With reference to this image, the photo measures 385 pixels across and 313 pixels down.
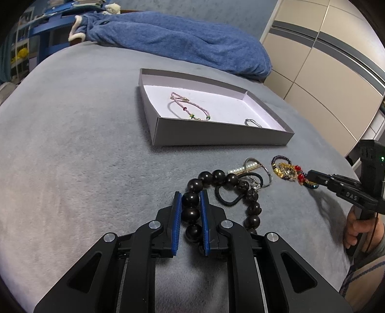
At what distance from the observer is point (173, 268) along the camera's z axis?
0.081 m

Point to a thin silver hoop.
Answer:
(262, 169)

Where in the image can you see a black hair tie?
(229, 195)

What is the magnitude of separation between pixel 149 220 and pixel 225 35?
119.5cm

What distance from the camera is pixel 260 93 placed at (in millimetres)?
643

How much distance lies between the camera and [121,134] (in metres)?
0.157

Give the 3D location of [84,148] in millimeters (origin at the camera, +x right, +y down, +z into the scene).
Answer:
(-112, -9, 126)

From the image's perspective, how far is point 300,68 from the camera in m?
1.040

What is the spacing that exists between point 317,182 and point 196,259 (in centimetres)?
22.8

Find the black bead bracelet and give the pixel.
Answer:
[193, 212]

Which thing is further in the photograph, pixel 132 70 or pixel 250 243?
pixel 132 70

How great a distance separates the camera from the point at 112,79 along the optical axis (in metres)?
0.261

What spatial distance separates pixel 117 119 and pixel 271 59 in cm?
200.5

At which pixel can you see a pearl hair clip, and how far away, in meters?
[241, 170], 0.173 meters

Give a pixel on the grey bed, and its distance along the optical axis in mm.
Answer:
(70, 157), 112 mm

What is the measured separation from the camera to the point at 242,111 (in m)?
0.327

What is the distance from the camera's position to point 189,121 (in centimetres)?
14.4

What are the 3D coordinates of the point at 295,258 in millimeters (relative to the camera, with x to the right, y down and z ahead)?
(48, 47, 45)

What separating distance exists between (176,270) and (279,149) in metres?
0.274

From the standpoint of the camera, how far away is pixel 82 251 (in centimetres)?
6.6

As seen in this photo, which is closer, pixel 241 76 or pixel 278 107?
pixel 278 107

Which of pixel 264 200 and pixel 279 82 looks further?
pixel 279 82
